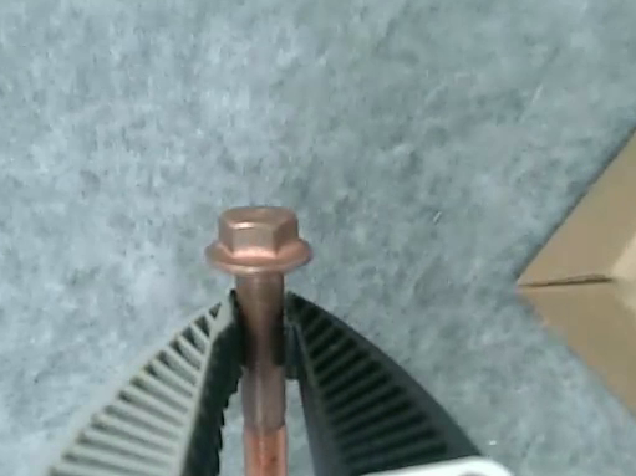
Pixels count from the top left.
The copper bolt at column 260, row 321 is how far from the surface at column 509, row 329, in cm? around 7.6 cm
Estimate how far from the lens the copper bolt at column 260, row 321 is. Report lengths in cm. around 11.9 cm
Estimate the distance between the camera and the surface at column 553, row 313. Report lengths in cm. around 15.2 cm
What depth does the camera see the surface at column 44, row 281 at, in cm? around 14.2 cm
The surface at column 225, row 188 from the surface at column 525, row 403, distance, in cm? around 10.2 cm
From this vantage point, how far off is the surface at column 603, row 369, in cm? around 15.4 cm
